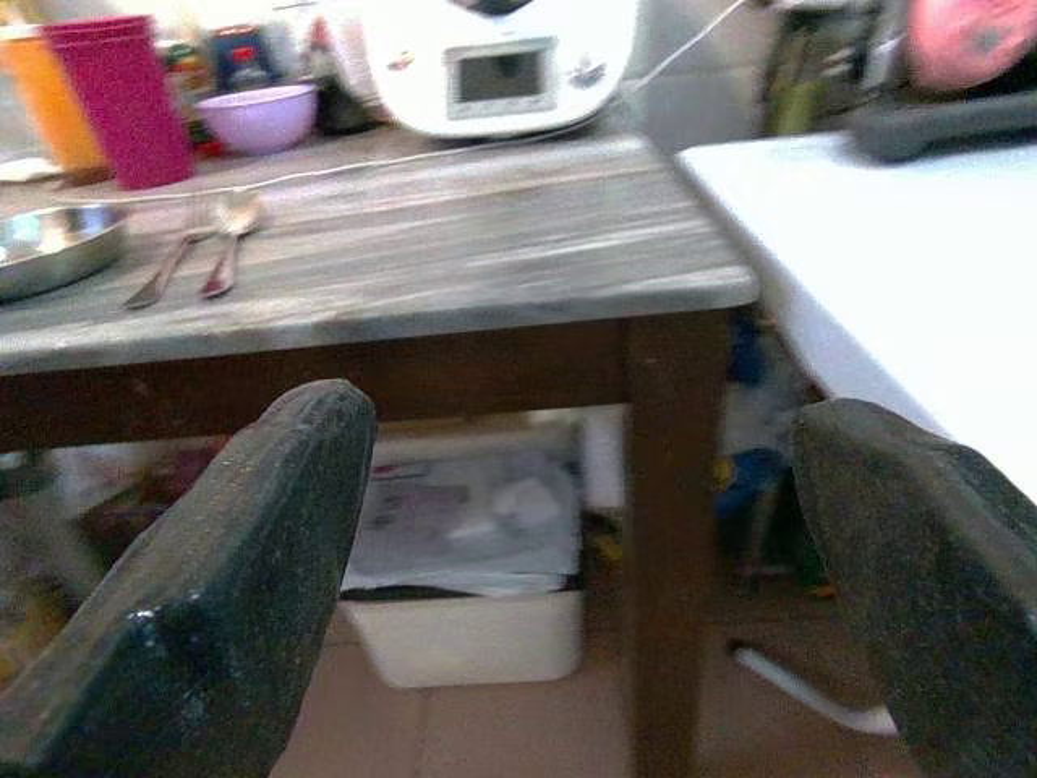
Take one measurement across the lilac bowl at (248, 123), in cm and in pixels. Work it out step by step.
Actual size ≈ 12.6 cm
Edges: (212, 129), (314, 113)
Size in the image = √((314 - 212)² + (129 - 113)²) = 103 px
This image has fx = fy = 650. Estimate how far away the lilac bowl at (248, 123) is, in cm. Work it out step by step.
Distance = focal length × actual size / size in the image = 650 × 12.6 / 103 = 79.5 cm
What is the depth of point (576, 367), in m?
0.424
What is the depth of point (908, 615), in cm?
7.3
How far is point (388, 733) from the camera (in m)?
0.920
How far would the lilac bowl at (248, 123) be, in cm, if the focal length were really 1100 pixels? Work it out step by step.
Distance = focal length × actual size / size in the image = 1100 × 12.6 / 103 = 134.6 cm
